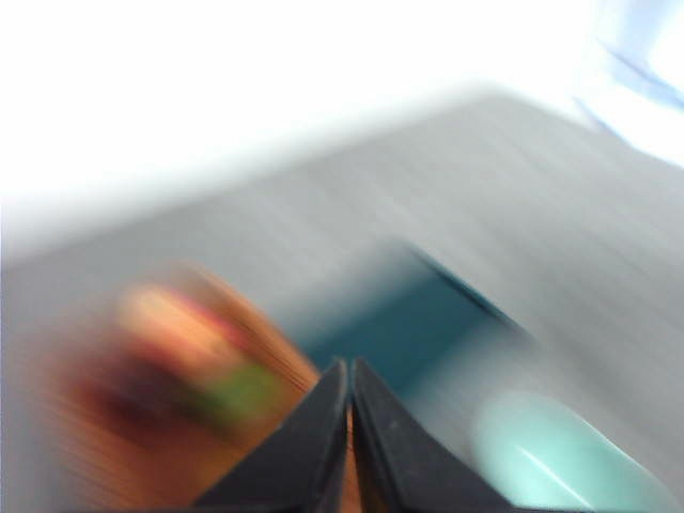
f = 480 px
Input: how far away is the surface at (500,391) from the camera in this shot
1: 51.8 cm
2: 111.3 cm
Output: 1: 51.8 cm
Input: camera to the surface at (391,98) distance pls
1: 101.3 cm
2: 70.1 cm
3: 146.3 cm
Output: 1: 101.3 cm
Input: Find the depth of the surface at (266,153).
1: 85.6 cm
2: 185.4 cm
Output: 1: 85.6 cm
